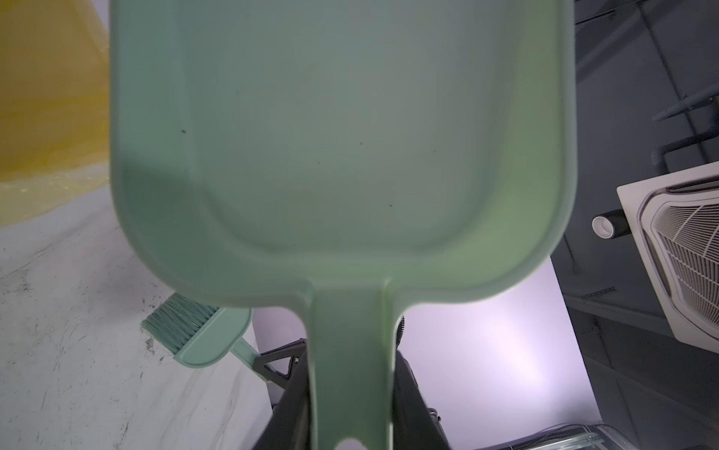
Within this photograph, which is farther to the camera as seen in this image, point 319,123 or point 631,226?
point 631,226

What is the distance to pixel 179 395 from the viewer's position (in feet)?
1.514

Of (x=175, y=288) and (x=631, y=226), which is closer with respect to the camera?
(x=175, y=288)

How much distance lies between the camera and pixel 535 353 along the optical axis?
2.523ft

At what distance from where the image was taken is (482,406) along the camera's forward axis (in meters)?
0.796

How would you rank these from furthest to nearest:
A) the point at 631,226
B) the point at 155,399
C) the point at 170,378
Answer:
the point at 631,226
the point at 170,378
the point at 155,399

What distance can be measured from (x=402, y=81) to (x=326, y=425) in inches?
4.17

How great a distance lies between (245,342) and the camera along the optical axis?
15.34 inches

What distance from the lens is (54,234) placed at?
33.9 centimetres

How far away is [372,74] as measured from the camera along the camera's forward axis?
9.2cm

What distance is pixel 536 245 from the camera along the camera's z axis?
0.078m

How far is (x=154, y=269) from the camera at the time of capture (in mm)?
73

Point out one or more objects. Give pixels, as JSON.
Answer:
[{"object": "dustpan", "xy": [342, 135]}]

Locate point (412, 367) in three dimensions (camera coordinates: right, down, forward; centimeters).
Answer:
(19.5, 44.6, 82.9)

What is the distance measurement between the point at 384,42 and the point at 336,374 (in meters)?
0.103

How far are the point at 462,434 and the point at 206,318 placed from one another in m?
0.869

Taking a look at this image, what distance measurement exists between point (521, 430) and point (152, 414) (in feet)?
3.177

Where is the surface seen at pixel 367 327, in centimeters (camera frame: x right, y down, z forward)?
(0.4, 2.9, 7.3)
